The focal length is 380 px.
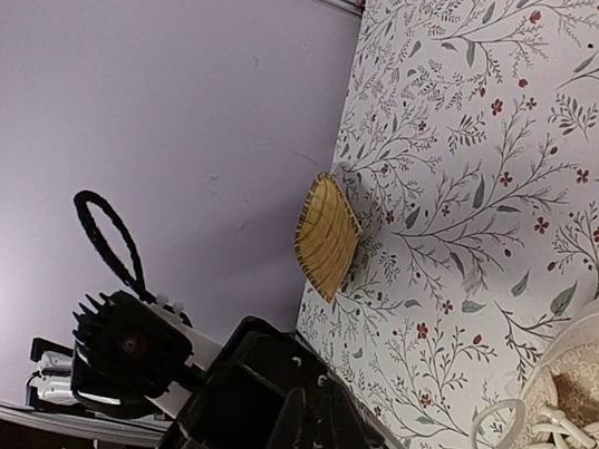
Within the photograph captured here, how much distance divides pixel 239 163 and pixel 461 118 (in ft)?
1.49

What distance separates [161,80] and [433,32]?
491mm

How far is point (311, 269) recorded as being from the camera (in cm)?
63.7

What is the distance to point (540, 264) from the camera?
0.27 m

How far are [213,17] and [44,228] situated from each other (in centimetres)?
53.0

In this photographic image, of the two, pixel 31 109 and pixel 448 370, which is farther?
pixel 31 109

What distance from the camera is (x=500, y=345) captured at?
288 mm

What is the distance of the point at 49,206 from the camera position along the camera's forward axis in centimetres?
61.5

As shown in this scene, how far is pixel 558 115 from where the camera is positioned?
10.35 inches

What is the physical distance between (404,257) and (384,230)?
63 mm

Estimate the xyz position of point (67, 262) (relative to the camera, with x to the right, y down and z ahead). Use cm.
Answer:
(-44.7, 7.7, 64.0)

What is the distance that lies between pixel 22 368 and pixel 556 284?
910 mm

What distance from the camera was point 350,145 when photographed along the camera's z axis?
64.2 centimetres

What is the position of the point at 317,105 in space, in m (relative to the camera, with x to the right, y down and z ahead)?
(0.036, -0.247, 0.761)

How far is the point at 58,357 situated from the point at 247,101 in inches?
21.88

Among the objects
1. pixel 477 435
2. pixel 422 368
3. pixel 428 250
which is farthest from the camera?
pixel 428 250

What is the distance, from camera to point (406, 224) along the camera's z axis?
1.497 ft

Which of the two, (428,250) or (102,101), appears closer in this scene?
(428,250)

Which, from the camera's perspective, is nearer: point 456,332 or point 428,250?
point 456,332

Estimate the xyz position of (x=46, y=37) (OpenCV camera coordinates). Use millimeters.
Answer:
(-496, -355, 562)

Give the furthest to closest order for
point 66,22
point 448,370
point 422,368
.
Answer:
1. point 66,22
2. point 422,368
3. point 448,370

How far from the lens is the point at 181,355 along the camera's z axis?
16.3 centimetres

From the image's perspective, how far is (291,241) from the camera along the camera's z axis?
0.78m
